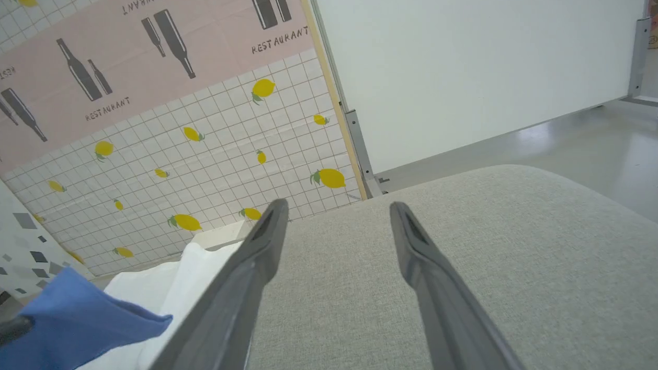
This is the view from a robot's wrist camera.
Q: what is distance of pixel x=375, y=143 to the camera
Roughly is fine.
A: 1066 mm.
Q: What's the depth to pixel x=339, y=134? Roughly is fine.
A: 850 mm.
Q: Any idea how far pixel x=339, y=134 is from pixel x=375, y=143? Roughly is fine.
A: 268 mm.
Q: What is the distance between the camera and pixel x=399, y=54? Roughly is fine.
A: 918 mm.
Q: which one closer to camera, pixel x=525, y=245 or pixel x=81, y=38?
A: Pixel x=525, y=245.
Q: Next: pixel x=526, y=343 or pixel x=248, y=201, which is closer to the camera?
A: Pixel x=526, y=343.
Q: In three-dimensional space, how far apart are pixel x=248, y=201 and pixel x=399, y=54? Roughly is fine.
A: 772 mm.
